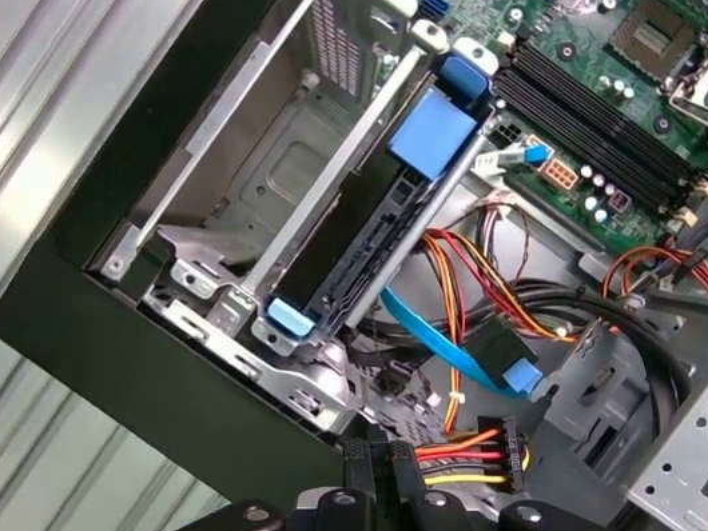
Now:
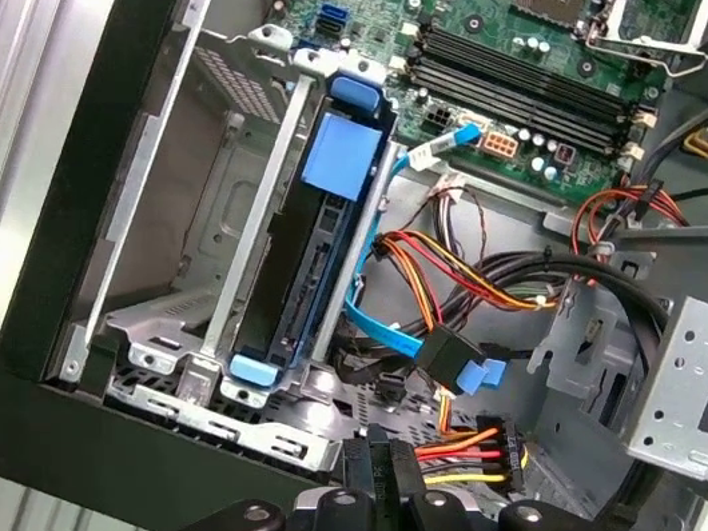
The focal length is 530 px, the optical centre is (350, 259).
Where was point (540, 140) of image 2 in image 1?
[600, 181]
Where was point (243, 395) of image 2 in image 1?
[272, 339]
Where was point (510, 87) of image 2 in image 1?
[585, 122]
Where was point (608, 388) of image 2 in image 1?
[596, 438]
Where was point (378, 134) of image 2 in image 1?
[473, 123]
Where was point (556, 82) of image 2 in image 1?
[630, 129]
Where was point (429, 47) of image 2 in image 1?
[518, 61]
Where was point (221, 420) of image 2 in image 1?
[246, 356]
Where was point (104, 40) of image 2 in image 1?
out of view
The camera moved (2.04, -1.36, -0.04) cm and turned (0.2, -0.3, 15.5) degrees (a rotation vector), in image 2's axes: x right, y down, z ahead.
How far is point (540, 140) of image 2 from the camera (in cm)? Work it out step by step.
Same point in image 1: (600, 181)
Lens distortion: small
Corrected for the turn = (600, 181) rotated by (-0.2, 0.3, -15.5) degrees = (573, 118)
Shift in x = 573 - 540 = 33 px
Pixels from centre = 573 - 350 = 223 px
Depth = (focal length * move right - pixels from centre * move ahead) / shift = (530 * 2.04 - 223 * (-0.04)) / 33 = (1081.2 - (-8.92)) / 33 = 1090.12 / 33 = 33.0 cm
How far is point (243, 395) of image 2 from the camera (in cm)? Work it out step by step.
Same point in image 1: (272, 339)
Lens distortion: small
Corrected for the turn = (272, 339) rotated by (-0.2, 0.3, -15.5) degrees = (299, 358)
Shift in x = 299 - 243 = 56 px
Pixels from centre = 299 - 350 = -51 px
Depth = (focal length * move right - pixels from centre * move ahead) / shift = (530 * 2.04 - (-51) * (-0.04)) / 56 = (1081.2 - 2.04) / 56 = 1079.16 / 56 = 19.3 cm
